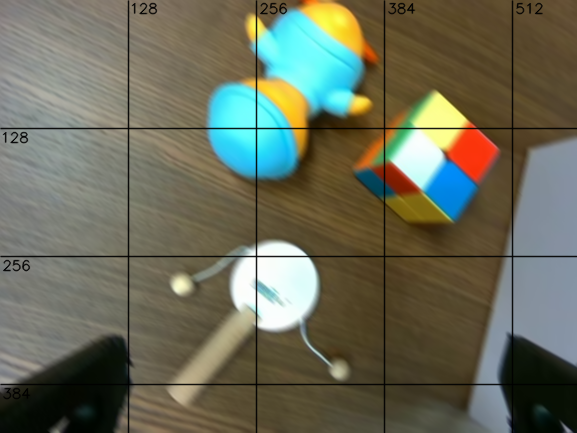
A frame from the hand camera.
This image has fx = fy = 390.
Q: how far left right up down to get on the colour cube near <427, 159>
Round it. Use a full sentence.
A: To center the colour cube near <427, 159> on the tool axis, the gripper moves 0.06 meters to the right and 0.01 meters up.
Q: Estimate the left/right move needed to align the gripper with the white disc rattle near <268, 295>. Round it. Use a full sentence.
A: The lateral move that lines the hand up with the white disc rattle near <268, 295> is 0.03 meters to the left.
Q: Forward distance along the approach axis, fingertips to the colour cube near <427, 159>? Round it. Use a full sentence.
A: The gripper's remaining advance to be level with the colour cube near <427, 159> is 0.12 meters.
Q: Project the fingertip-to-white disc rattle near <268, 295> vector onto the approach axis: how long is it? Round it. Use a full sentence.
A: For the fingertips to be even with the white disc rattle near <268, 295>, the arm must advance 0.11 meters.
